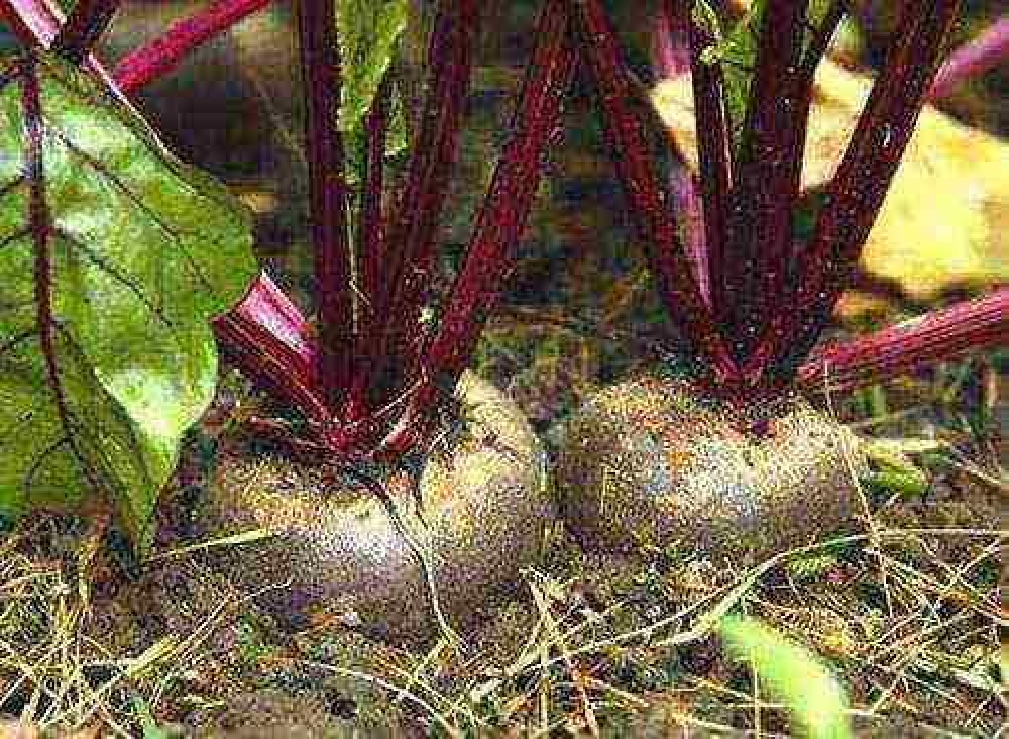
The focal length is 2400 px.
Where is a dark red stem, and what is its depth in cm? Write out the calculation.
Location: (372, 233)
Edges: (360, 406), (388, 75)
Apparent span = sqrt((388 - 360)**2 + (406 - 75)**2) = 332 px
Actual span ~ 7.2 cm
Depth = focal length * actual span / apparent span = 2400 * 7.2 / 332 = 52.0 cm
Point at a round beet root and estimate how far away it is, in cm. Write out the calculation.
Location: (370, 540)
Edges: (216, 556), (547, 495)
Apparent span = sqrt((547 - 216)**2 + (556 - 495)**2) = 337 px
Actual span ~ 7.6 cm
Depth = focal length * actual span / apparent span = 2400 * 7.6 / 337 = 54.1 cm
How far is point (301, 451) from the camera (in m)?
0.546
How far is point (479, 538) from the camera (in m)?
0.545
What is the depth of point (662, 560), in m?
0.559
